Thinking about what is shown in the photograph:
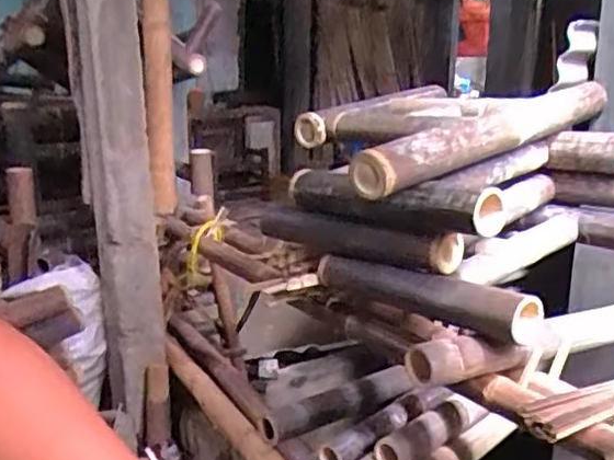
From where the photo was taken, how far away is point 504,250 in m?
1.413

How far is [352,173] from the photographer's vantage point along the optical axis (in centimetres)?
120.0

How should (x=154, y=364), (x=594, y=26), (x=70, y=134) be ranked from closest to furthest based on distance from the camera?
(x=594, y=26)
(x=154, y=364)
(x=70, y=134)

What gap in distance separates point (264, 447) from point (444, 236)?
0.841m

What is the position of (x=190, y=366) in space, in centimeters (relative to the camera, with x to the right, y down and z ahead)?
(-36.3, 42.7, 220.4)

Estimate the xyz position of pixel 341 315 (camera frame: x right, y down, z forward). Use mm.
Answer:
(76, 187, 1511)

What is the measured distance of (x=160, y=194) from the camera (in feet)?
7.812

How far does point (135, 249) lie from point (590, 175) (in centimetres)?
127.5

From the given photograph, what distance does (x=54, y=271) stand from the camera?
2.181 m

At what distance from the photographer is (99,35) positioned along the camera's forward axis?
187.8cm

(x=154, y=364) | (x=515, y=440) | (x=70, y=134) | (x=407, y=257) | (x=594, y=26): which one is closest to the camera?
(x=407, y=257)

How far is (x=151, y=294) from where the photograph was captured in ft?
7.167

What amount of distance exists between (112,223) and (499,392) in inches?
50.40

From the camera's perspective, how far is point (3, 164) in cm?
250.4

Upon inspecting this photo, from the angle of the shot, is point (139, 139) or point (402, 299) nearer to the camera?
point (402, 299)

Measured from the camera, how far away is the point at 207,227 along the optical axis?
206.2cm

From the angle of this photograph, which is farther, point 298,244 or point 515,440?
point 515,440

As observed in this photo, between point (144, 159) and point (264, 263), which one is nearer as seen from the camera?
point (264, 263)

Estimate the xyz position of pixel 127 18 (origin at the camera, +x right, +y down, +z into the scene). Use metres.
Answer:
(-0.451, -0.536, 1.805)

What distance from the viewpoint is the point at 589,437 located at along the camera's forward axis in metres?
0.996

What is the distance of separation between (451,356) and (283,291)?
0.502m

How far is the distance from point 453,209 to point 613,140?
52.6cm

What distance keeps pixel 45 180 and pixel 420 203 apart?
170.1cm
